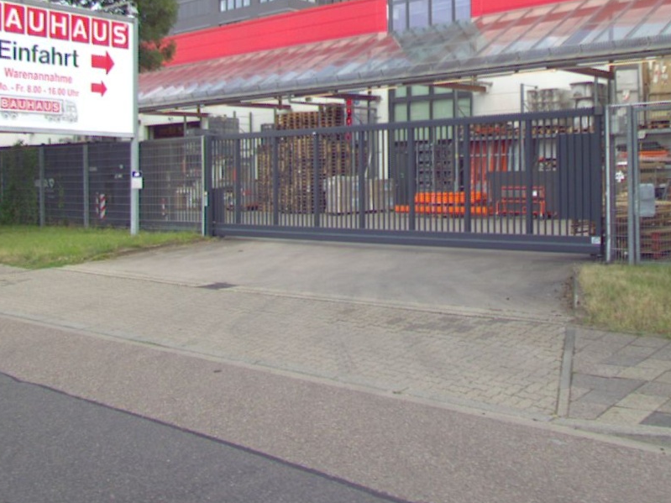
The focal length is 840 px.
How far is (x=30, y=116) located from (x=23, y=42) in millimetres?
1616

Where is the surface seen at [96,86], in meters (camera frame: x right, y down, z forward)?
(-5.73, -3.87, 20.04)

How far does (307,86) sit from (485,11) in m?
7.32

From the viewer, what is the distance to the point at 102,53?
20.1 m

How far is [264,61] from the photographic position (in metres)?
40.0

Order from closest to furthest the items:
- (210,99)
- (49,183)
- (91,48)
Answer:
(91,48)
(49,183)
(210,99)

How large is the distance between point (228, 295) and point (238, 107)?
908 inches

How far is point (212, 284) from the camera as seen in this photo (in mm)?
12594

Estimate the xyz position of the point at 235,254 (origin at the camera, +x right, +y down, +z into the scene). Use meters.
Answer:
(-2.02, 0.03, 17.13)

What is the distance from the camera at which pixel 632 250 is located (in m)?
14.5

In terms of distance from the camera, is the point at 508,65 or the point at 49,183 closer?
the point at 508,65

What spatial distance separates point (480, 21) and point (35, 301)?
76.5ft

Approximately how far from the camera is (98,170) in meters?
23.3

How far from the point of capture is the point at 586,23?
2593cm

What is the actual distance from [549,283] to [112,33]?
1349 centimetres

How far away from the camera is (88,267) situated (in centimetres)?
1541

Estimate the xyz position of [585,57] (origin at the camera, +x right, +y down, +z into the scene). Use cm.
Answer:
(713, -536, 2330)

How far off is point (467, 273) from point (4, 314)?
6.63 metres

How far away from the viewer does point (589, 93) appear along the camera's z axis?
2740cm

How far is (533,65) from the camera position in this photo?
79.9ft

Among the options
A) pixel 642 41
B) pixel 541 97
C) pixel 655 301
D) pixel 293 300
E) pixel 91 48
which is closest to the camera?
pixel 655 301

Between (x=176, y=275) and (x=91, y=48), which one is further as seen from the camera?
(x=91, y=48)

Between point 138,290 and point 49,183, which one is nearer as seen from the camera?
point 138,290
